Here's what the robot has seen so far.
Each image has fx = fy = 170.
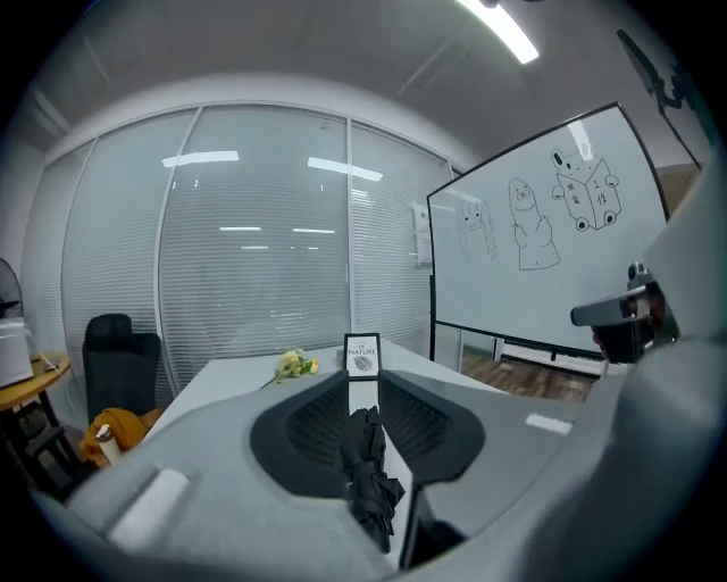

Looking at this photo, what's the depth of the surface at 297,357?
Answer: 632 millimetres
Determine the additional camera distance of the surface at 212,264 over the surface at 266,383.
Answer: 171 millimetres
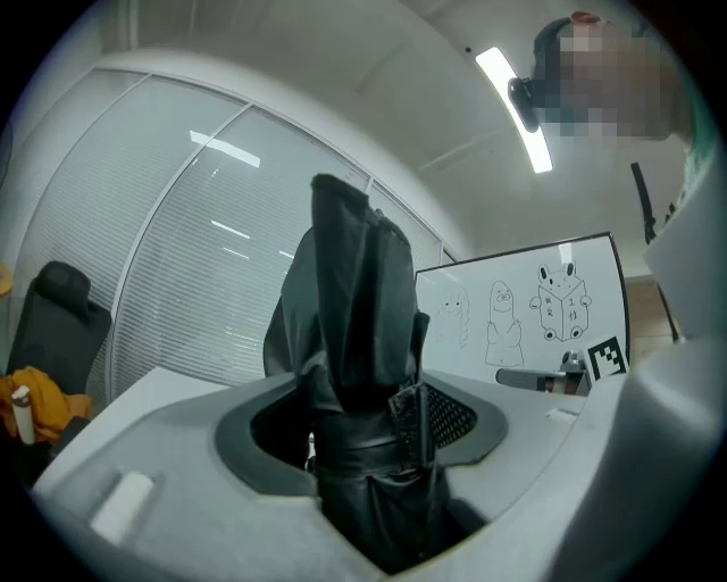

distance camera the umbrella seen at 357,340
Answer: 78 millimetres
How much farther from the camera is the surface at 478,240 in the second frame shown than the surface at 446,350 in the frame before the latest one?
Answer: 1371 millimetres
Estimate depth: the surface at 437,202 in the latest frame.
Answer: 2019 millimetres
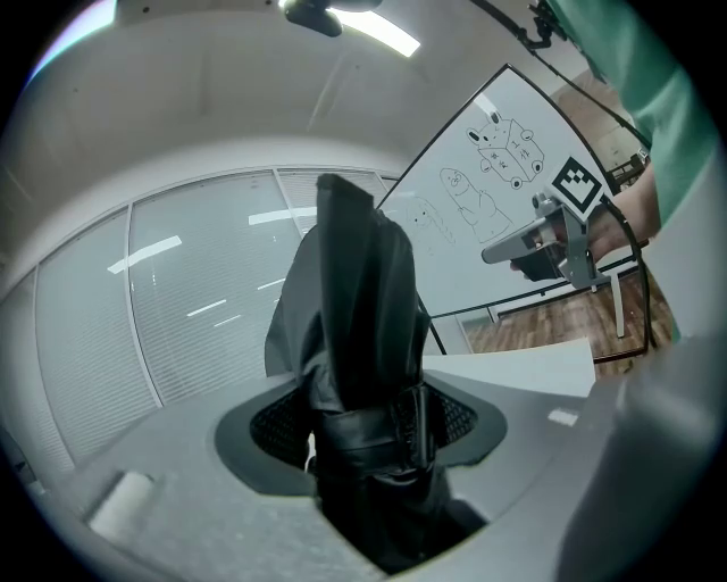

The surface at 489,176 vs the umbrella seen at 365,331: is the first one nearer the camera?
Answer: nope
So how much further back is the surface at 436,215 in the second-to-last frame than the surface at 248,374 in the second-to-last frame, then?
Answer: 1236 millimetres
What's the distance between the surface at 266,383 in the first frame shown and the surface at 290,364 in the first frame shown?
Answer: 117 millimetres
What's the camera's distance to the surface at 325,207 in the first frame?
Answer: 969 millimetres
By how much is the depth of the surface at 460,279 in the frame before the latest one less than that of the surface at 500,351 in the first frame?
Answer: 1029 millimetres
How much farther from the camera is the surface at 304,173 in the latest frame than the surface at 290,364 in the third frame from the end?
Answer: 689 millimetres
